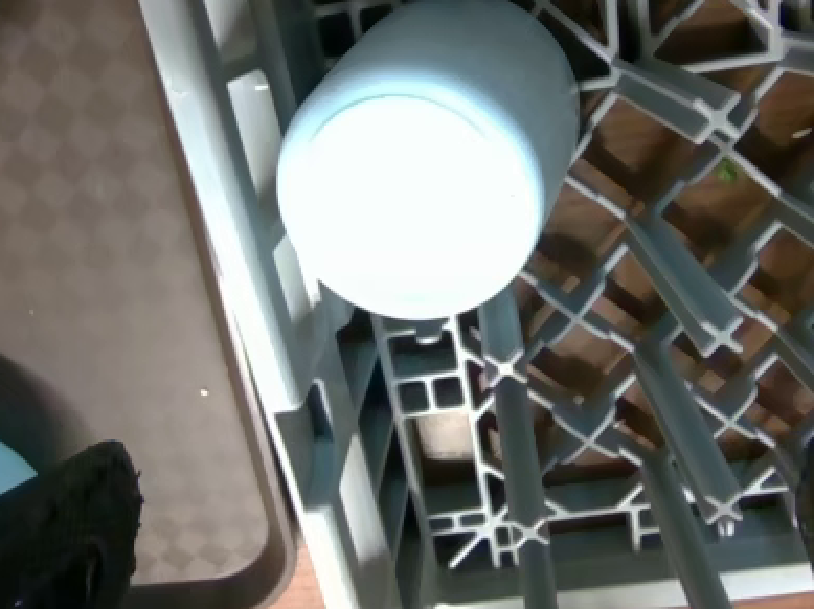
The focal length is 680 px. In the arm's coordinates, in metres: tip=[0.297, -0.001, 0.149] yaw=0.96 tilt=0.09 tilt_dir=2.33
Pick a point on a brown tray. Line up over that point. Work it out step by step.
Brown tray: pixel (5, 306)
Spot straight below the gripper: (448, 320)
Gap right in the picture ≈ -0.171 m
Gap up in the picture ≈ -0.045 m, after correcting for the viewing angle (in raw pixels, the point is above the landing spot)
Picture right, in the arm's axes = (cos(yaw), sin(yaw)) = (cos(0.96), sin(0.96)) = (0.574, 0.819)
Picture up, in the arm's axes = (-sin(yaw), cos(yaw)) = (-0.819, 0.574)
Move = gap right * picture right + gap up * picture up = -0.171 * (0.574, 0.819) + (-0.045) * (-0.819, 0.574) = (-0.061, -0.166) m
New position = tip + move = (0.297, -0.001) + (-0.061, -0.166) = (0.236, -0.167) m
Length of the move = sqrt((-0.061)^2 + (-0.166)^2) = 0.177 m
Lined up to begin with (within 0.02 m)? 0.177 >= 0.02, so no
